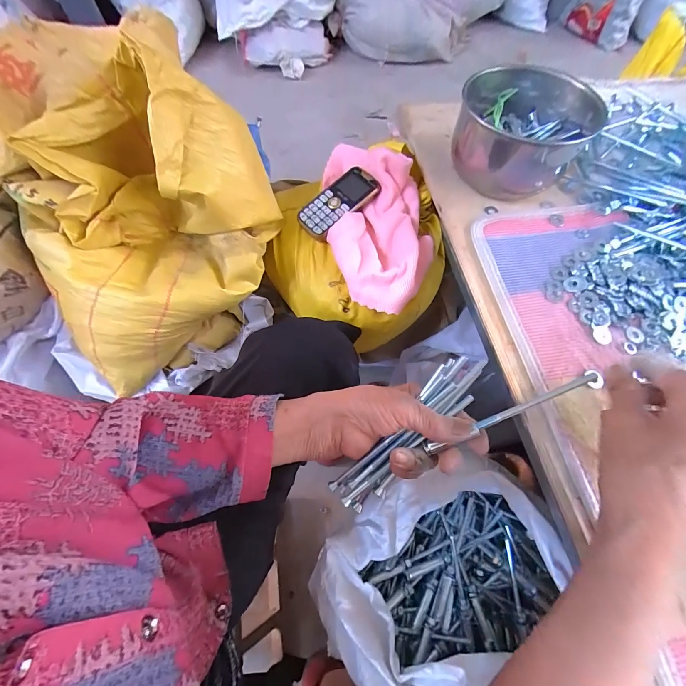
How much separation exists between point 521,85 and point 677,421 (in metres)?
0.465

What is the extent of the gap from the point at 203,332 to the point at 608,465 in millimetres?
527

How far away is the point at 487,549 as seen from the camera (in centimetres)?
43.2

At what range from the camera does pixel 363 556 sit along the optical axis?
1.249ft

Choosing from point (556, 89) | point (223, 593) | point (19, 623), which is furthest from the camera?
point (556, 89)

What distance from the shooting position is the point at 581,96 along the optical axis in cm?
40.1

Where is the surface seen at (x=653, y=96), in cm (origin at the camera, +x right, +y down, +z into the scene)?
(56.4, -44.8, 58.2)

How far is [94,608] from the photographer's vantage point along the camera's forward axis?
19.6 cm

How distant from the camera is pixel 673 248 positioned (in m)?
0.383

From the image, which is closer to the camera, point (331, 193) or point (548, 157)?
point (548, 157)

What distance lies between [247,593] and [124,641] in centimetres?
22.8

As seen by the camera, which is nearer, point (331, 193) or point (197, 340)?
point (331, 193)

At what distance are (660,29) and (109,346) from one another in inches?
61.56

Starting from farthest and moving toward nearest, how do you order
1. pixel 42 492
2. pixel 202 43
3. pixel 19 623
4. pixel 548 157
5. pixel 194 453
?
pixel 202 43, pixel 548 157, pixel 194 453, pixel 42 492, pixel 19 623

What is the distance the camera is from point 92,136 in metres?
0.373

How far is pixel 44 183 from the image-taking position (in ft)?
1.201

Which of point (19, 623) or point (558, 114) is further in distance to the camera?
point (558, 114)

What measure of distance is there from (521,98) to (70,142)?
570mm

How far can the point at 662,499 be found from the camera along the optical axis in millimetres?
189

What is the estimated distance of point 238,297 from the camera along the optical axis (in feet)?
1.445

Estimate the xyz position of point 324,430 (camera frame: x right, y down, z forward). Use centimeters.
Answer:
(-1.6, 7.8, 28.6)

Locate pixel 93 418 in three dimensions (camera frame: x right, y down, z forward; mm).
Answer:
(-207, 63, 266)

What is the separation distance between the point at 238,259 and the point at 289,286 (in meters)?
0.100
